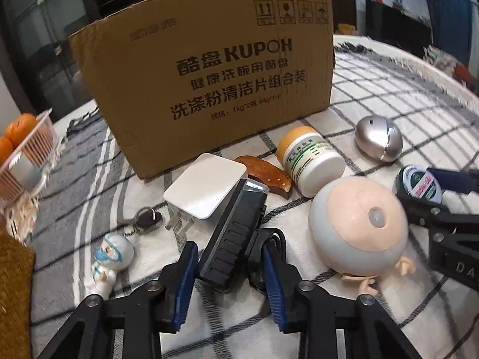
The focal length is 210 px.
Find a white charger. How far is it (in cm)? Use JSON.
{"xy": [208, 188], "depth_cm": 14.5}
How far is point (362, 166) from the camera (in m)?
0.16
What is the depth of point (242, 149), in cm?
19.7
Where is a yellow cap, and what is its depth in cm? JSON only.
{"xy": [293, 138], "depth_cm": 14.0}
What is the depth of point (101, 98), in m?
0.12
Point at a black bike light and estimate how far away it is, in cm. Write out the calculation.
Pixel: (232, 228)
Opposite edges: (217, 225), (249, 241)
Span in pixels = √((249 - 217)² + (241 - 225)²) = 36 px
Actual span ≈ 2.0 cm
Distance from the camera = focal length · actual span / span in pixels = 210 · 2.0 / 36 = 11.7 cm
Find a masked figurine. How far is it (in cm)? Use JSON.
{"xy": [109, 262], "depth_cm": 12.0}
